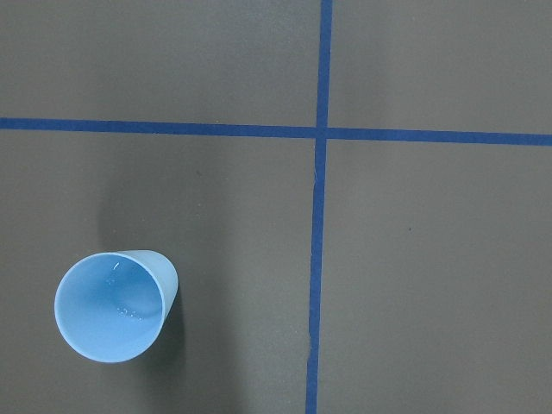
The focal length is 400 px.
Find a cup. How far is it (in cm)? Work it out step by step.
Pixel: (114, 297)
Edge pixels: (116, 252), (116, 361)
Apparent span = 361 - 252 = 109 px
Actual span ~ 8.5 cm
Depth = focal length * actual span / apparent span = 400 * 8.5 / 109 = 31.2 cm
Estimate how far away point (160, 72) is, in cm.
34.9
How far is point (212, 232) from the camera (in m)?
0.35
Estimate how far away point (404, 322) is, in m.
0.36
